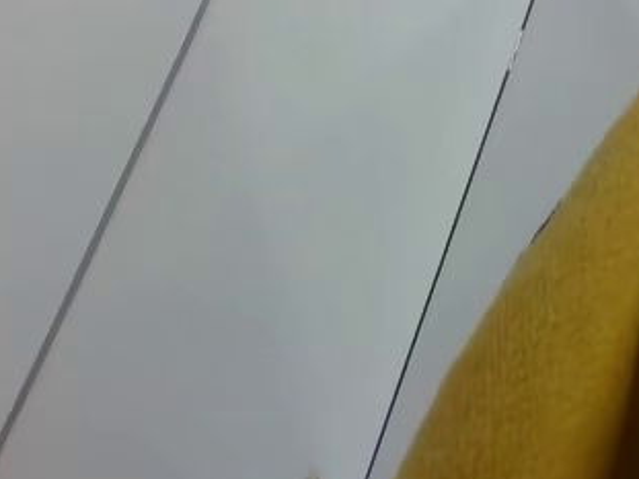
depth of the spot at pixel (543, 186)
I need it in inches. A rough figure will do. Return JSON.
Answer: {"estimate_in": 43}
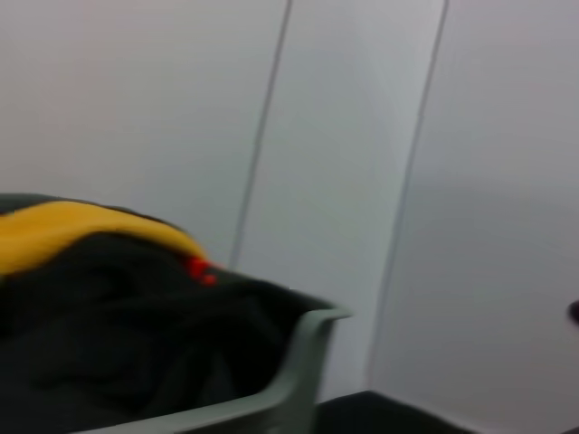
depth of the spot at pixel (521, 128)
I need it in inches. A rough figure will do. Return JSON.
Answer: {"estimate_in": 33}
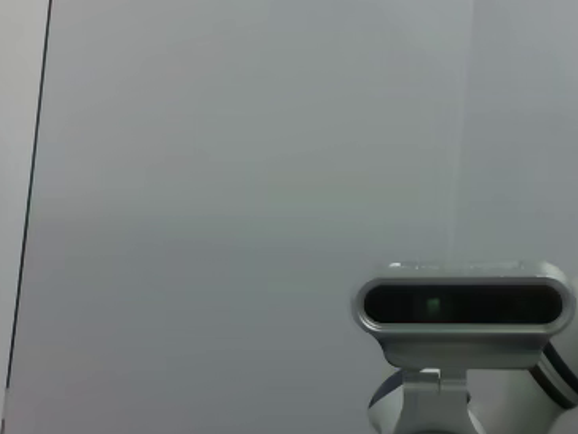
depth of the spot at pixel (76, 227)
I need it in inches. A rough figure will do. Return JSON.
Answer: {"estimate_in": 36}
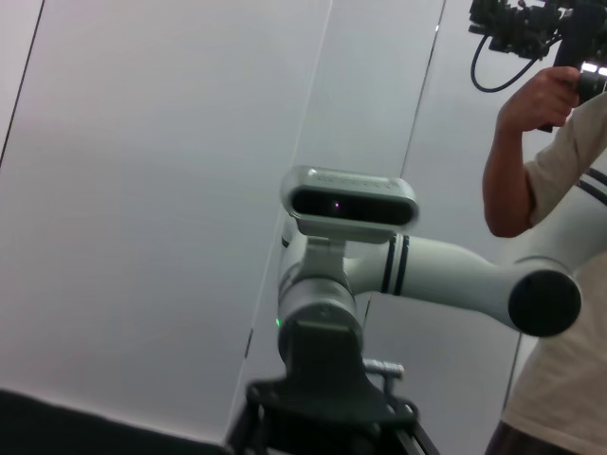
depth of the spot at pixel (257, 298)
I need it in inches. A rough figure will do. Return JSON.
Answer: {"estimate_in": 34}
